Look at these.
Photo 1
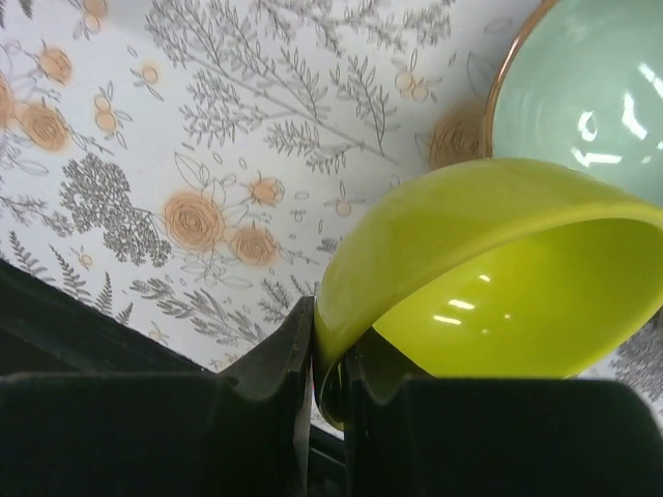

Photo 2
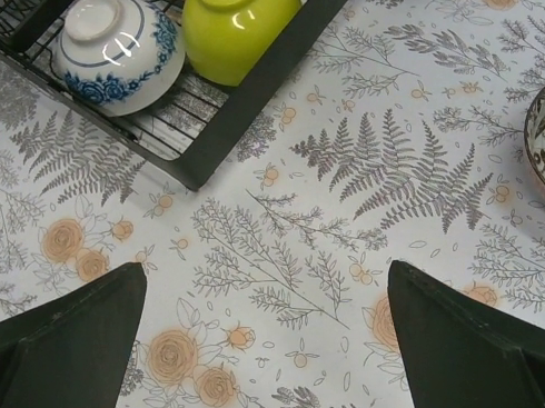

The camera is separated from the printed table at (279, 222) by 348 mm.
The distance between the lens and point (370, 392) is 291 mm.
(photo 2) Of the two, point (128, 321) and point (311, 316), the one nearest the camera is point (128, 321).
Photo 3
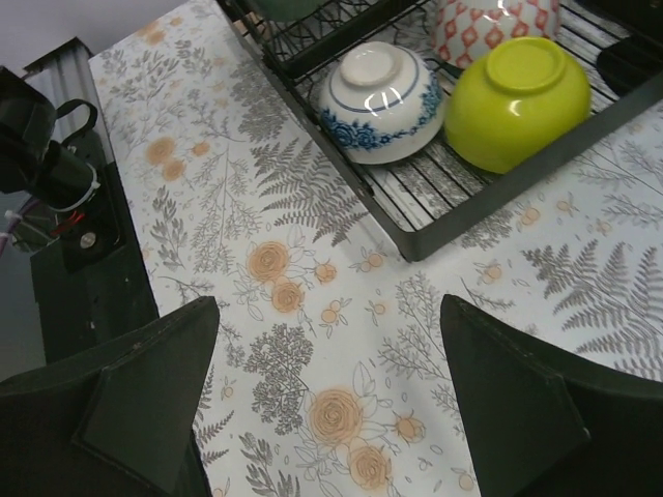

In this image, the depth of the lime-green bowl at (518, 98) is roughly 284 mm.
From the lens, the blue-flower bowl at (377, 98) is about 322 mm away.
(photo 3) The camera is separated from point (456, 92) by 322 mm.
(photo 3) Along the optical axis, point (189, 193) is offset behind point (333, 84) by 87 mm.
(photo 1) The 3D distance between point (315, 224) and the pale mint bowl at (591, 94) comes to 154 mm.
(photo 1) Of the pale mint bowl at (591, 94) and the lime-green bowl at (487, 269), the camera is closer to the lime-green bowl.
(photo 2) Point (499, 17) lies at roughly 381 mm from the camera.
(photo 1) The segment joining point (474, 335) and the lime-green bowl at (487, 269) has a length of 27 mm.
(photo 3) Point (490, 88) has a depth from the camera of 293 mm.
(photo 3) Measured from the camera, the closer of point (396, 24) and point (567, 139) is point (567, 139).
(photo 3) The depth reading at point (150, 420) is 95 mm.
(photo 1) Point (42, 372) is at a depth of 333 mm.
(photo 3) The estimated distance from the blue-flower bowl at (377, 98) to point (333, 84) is 46 mm.
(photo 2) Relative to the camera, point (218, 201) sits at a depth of 365 mm.
